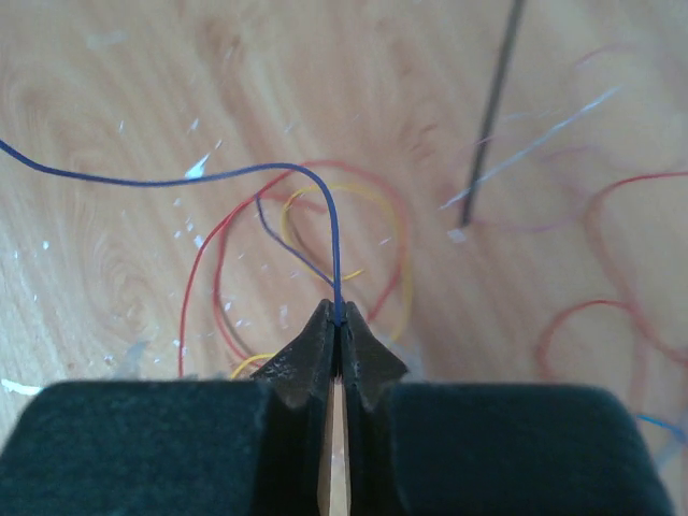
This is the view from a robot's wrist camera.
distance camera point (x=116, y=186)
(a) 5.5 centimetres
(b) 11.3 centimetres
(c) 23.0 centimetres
(c) 23.0 centimetres
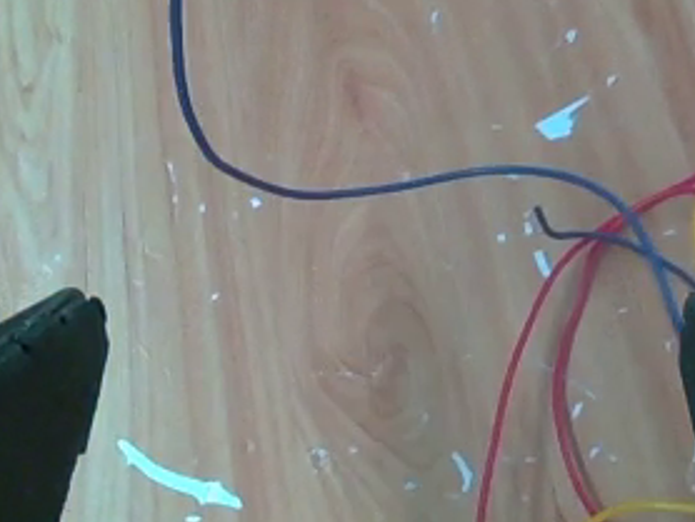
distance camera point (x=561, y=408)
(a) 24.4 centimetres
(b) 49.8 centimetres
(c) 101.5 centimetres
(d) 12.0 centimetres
(a) 24.4 centimetres
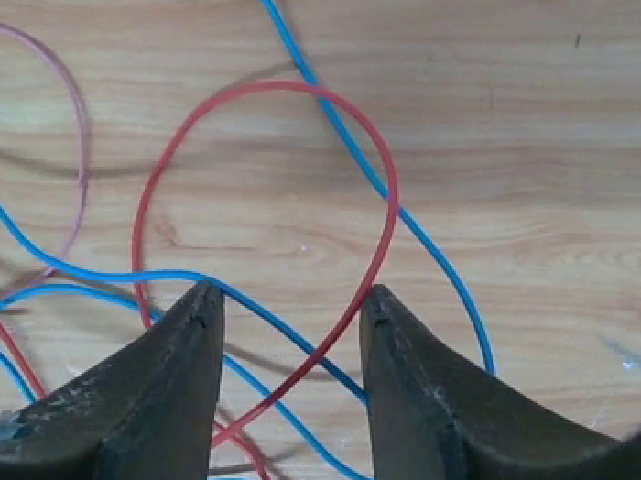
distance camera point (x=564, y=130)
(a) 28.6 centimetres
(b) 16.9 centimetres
(b) 16.9 centimetres
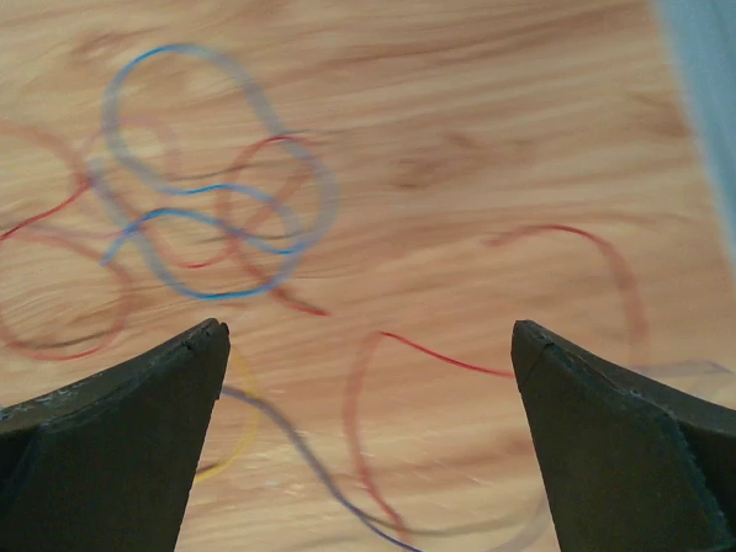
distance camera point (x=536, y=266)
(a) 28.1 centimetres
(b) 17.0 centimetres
(a) 28.1 centimetres
